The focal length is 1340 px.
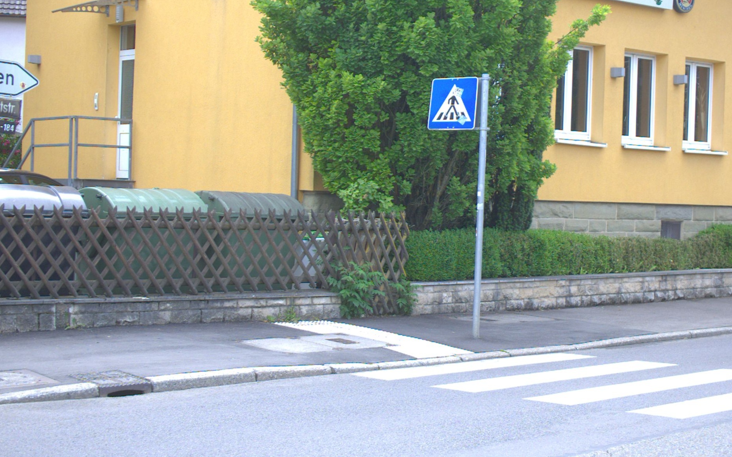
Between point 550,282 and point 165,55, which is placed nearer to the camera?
point 550,282

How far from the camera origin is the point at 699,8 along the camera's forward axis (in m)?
22.7

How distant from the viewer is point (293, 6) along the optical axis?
55.5ft

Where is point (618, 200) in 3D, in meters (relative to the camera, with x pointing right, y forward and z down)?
(4.12, 21.84, -0.46)

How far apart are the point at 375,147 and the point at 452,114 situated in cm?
195

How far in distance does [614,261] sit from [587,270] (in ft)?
2.50

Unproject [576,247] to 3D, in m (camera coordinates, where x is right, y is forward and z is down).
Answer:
(3.10, 19.74, 0.28)

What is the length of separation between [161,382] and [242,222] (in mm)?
3998

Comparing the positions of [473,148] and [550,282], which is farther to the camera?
[550,282]

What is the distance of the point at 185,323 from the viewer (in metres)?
14.2

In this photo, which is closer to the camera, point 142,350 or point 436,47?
point 142,350

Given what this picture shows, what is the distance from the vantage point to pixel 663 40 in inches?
880

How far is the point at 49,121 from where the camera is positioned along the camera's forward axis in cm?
2253

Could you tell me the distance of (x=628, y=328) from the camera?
17361 millimetres

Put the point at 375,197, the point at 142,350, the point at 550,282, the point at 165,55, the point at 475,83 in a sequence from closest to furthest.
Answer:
the point at 142,350
the point at 475,83
the point at 375,197
the point at 550,282
the point at 165,55

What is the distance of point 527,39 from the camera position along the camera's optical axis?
1656cm

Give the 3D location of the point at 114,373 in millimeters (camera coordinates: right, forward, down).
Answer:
(-2130, 11366, 1220)

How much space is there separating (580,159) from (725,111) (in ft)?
13.5

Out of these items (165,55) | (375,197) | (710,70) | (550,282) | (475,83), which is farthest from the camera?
(710,70)

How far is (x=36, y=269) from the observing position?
13585 mm

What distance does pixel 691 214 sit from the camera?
2306 cm

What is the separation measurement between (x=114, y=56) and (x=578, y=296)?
918 cm

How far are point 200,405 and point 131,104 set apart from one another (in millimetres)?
13240
